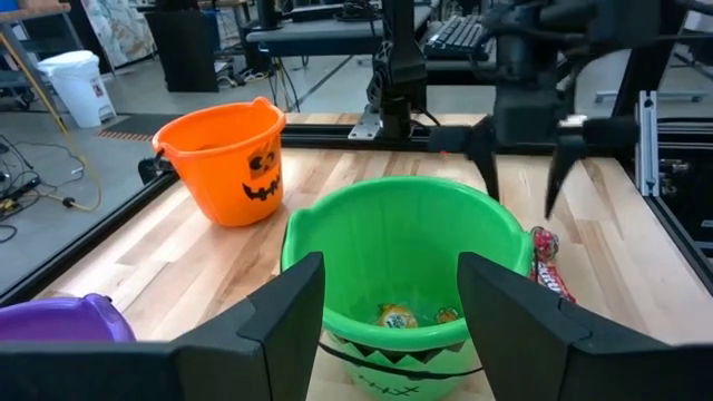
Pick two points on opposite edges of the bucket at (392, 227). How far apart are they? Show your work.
Actual span ≈ 17.0 cm
Edge pixels: (370, 180), (467, 374)
Apparent span = √((467 − 370)² + (374 − 180)²) = 217 px
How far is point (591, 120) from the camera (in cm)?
32.4
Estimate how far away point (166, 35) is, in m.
3.80
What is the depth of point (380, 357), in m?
0.23
